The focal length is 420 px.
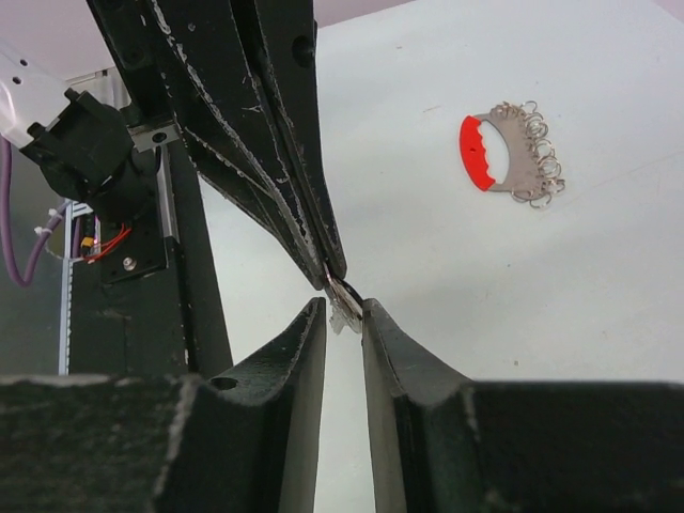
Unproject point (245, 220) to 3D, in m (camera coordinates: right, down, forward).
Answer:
(-0.117, -0.044, 0.482)

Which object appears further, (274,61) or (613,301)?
(613,301)

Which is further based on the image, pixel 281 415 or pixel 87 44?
pixel 87 44

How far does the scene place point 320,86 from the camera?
0.584m

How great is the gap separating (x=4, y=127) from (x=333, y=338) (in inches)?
13.34

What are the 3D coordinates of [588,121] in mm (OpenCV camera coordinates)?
(295, -168, 505)

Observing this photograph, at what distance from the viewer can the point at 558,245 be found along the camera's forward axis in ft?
1.398

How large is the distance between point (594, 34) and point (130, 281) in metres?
0.689

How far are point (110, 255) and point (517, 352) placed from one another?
0.437 metres

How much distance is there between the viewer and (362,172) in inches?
19.66

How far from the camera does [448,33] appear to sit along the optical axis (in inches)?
24.20

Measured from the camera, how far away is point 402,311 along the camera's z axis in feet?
1.337

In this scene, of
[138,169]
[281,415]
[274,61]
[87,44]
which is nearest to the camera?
[281,415]

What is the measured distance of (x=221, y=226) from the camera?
48.2cm

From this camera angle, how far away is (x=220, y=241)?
47.2 cm

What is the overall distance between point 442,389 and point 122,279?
0.459 m

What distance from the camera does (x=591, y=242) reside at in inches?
16.68

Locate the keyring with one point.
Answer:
[513,155]
